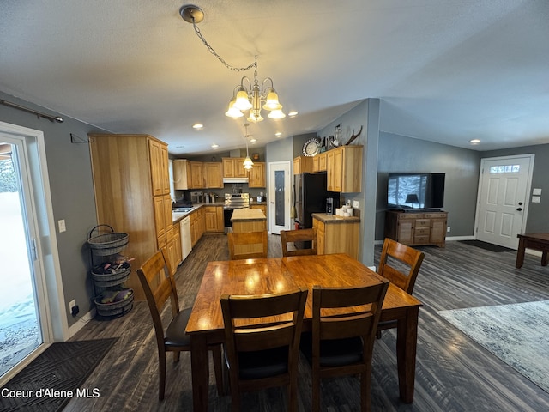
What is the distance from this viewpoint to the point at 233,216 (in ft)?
13.8

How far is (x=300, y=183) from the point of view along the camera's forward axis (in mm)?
4852

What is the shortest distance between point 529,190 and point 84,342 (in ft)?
25.4

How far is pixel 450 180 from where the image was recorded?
572 cm

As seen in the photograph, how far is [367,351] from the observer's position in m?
1.38

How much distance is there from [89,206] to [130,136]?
0.95 metres

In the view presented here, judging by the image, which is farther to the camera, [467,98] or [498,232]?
[498,232]

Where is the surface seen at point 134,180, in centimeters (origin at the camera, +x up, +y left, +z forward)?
(32, 175, 289)

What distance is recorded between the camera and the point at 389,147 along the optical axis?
546cm

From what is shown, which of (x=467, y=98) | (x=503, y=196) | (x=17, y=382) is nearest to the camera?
(x=17, y=382)

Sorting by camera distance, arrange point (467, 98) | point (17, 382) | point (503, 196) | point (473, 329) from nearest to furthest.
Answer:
point (17, 382) → point (473, 329) → point (467, 98) → point (503, 196)

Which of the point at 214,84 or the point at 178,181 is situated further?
the point at 178,181

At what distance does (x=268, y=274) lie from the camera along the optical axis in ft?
6.29

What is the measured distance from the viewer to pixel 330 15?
149cm

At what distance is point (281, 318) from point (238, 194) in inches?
234

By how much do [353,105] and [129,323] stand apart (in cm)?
433

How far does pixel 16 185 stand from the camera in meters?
2.02

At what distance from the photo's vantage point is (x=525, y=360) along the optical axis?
2002 millimetres

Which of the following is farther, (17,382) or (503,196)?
(503,196)

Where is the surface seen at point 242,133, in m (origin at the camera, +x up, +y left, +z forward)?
(1.50, 0.67, 4.79)

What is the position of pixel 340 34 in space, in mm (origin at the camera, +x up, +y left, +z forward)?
(1276, -496, 1723)

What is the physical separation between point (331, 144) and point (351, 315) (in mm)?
3968

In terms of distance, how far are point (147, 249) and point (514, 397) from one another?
147 inches
